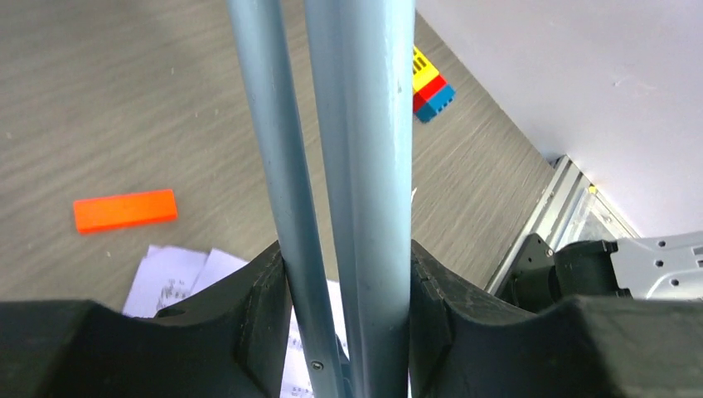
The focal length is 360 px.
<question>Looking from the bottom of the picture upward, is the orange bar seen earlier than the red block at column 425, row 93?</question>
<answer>Yes.</answer>
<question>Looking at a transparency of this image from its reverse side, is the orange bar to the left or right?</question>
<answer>Right.</answer>
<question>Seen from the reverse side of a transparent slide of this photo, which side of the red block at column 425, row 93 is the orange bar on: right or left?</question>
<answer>Right.</answer>
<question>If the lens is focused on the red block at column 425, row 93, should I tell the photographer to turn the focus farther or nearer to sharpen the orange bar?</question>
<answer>Nearer.</answer>
